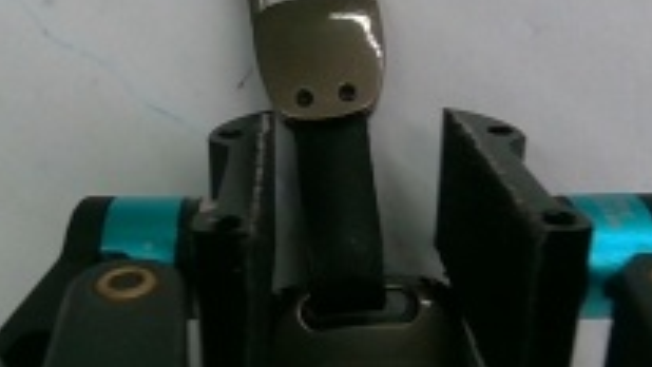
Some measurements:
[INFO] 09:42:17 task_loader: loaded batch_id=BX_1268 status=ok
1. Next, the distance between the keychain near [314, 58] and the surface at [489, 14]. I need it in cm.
Approximately 3.3 cm
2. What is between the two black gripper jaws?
A black strap with shiny dark metal pieces is between the jaws.
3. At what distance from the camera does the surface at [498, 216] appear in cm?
Approximately 7.7 cm
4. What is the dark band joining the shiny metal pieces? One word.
Strap
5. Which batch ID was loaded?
The batch ID loaded was BX_1268.
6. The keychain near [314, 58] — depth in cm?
Approximately 10.4 cm
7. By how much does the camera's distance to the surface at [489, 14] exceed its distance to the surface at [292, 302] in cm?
Approximately 2.9 cm
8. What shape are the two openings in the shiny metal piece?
They are small and round.
